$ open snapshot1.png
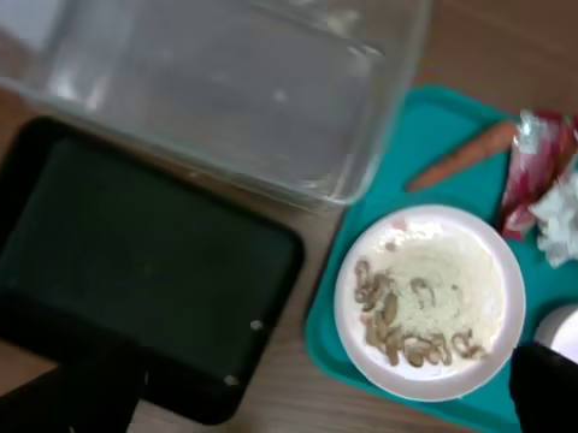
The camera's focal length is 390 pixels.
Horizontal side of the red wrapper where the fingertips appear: left
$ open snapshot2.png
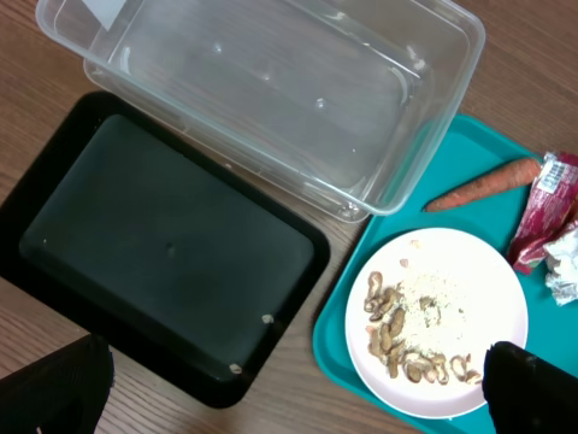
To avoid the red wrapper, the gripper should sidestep left.
